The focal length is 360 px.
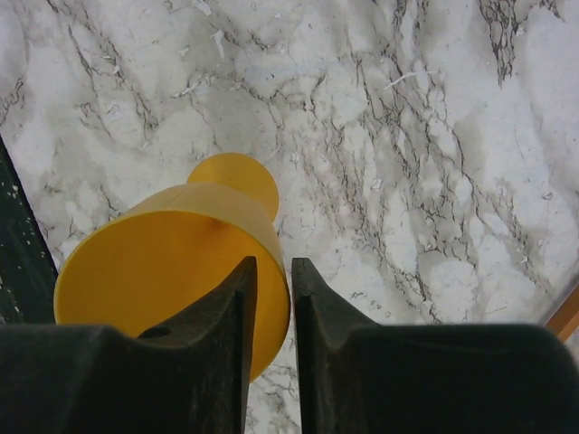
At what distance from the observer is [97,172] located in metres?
0.28

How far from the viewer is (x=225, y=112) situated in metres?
0.26

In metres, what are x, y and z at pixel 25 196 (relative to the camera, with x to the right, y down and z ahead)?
(-0.211, -0.017, 0.280)

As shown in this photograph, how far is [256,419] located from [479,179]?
30.8 cm

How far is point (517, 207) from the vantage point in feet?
0.97

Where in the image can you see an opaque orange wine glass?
[154, 262]

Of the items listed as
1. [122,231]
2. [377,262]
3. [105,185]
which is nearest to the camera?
[122,231]

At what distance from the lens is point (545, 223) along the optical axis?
0.30 m

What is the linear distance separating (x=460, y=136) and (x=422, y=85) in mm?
50

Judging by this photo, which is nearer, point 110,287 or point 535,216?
point 110,287

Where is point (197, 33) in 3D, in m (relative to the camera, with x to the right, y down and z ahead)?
(-0.065, -0.130, 0.247)

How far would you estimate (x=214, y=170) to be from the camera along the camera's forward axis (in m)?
0.27

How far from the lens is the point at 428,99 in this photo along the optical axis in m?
0.27

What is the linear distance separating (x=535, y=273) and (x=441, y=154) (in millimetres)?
145

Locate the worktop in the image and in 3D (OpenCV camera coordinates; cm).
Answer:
(407, 136), at (9.0, -6.4, 27.4)

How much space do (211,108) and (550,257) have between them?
12.32 inches

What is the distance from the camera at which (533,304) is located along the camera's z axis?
32.4 cm

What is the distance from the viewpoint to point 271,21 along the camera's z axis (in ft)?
0.81

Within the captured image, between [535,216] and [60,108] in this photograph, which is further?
[535,216]
